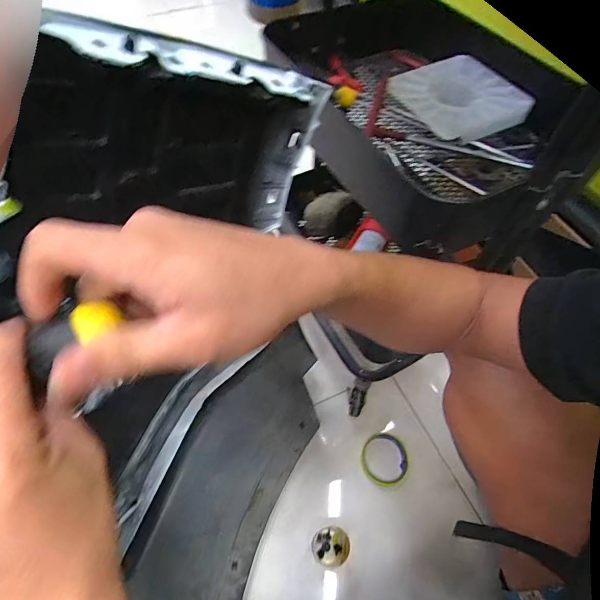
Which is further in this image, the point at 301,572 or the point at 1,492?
the point at 301,572

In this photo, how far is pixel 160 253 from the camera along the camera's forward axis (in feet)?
0.574

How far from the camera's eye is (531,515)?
1.281 ft

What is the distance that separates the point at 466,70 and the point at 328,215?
1.108ft

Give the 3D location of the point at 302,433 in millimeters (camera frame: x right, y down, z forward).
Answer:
(5, 233, 671)

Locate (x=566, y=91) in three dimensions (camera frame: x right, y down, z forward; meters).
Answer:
(0.353, -0.277, 0.510)

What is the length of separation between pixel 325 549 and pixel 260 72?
2.228 feet

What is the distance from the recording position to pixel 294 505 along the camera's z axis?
26.27 inches

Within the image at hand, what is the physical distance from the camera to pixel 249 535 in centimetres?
60.8

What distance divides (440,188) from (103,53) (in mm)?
387

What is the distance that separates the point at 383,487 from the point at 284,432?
0.674 ft

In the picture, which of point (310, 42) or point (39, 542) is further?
point (310, 42)

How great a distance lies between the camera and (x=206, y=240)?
0.191 metres

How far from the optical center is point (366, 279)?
250 millimetres

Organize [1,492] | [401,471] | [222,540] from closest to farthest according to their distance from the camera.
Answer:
[1,492], [222,540], [401,471]

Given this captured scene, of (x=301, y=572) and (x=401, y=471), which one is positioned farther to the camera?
(x=401, y=471)

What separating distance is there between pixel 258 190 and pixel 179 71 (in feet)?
0.580

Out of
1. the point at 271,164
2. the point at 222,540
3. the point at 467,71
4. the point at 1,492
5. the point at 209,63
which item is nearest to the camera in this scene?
the point at 1,492

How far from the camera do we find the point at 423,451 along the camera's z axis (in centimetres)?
71.0

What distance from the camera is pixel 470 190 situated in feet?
1.588

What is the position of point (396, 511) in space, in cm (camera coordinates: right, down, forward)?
(16.9, 37.0, 67.1)

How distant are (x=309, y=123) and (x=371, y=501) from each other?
2.023ft

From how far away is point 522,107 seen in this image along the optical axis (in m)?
0.515
